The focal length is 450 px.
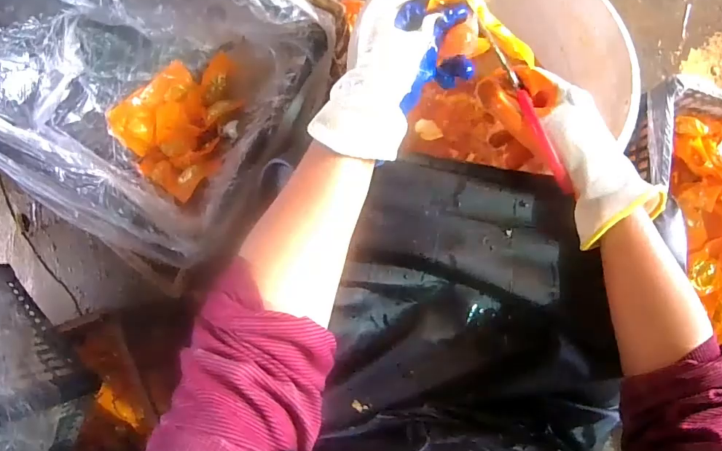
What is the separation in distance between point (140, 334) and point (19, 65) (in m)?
0.494

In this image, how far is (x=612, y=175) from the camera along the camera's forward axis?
30.1 centimetres

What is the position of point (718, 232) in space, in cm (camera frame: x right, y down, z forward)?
(51.0, 1.3, 49.5)

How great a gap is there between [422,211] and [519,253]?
3.34 inches

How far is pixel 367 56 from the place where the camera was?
31.0 cm

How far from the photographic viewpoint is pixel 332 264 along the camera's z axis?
32.2 cm

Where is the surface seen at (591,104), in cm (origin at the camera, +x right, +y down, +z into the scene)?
(18.8, -10.0, 32.6)

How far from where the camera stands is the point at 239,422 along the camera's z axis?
21.9 centimetres

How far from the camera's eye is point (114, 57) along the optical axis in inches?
20.69

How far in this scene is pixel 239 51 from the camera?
0.632 meters

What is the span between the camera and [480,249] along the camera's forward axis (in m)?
0.344

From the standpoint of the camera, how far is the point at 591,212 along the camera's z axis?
309mm

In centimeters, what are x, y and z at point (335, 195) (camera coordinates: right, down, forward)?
(-1.8, -2.0, 31.0)

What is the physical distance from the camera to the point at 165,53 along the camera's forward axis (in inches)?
22.76
